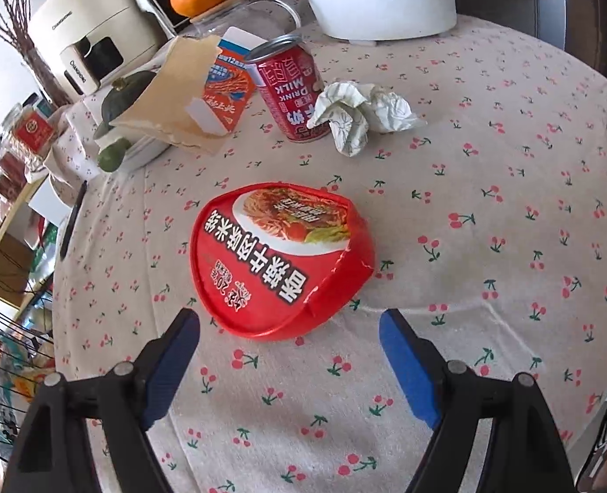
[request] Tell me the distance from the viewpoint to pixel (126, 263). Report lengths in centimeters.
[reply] 22.2 cm
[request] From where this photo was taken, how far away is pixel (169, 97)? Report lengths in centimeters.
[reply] 24.6 cm
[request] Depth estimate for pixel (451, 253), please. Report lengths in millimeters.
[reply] 137 mm
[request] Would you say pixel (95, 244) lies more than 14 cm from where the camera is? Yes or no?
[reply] Yes
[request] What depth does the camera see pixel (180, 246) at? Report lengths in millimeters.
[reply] 207 mm
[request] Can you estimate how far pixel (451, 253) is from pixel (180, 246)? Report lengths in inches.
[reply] 7.7 in
